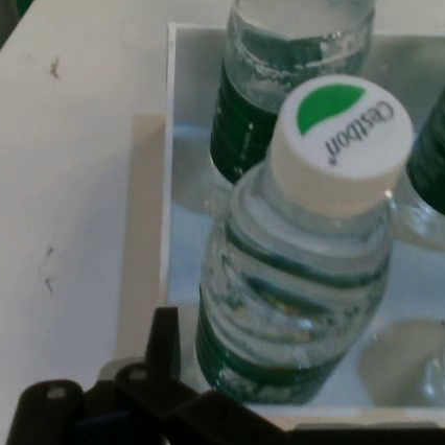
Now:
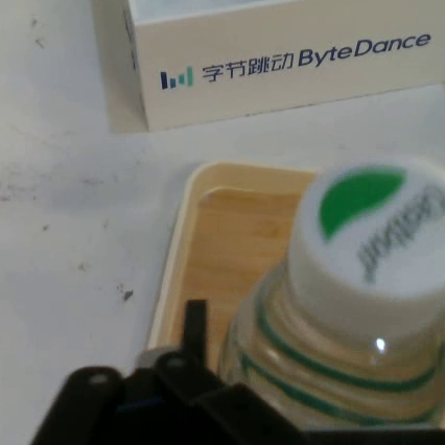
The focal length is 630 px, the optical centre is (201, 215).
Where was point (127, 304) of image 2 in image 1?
out of view
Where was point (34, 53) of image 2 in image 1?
[40, 298]
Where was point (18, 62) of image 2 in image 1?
[17, 307]
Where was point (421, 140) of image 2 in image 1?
out of view
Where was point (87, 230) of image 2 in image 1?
out of view
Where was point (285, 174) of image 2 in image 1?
out of view
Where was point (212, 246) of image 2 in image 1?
out of view
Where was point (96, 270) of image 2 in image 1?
out of view
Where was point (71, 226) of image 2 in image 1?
out of view
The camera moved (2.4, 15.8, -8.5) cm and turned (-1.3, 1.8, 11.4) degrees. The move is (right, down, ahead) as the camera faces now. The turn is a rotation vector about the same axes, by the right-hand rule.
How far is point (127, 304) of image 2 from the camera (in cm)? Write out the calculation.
In image 1: out of view, so can't triangulate
Estimated depth ≈ 32.1 cm
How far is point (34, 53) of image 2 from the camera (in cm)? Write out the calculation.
In image 1: (40, 298)
Lens distortion: small
Without the rotation = (40, 298) rotated by (1.3, -1.8, -11.4) degrees = (38, 316)
Shift in y = 316 − 53 = 263 px
Pixels from centre = 316 − 215 = 101 px
Depth = (focal length × move down − pixels from centre × move ahead) ÷ shift = (630 × 15.8 − 101 × (-8.5)) ÷ 263 = (9954 − (-858.5)) ÷ 263 = 10812.5 ÷ 263 = 41.1 cm
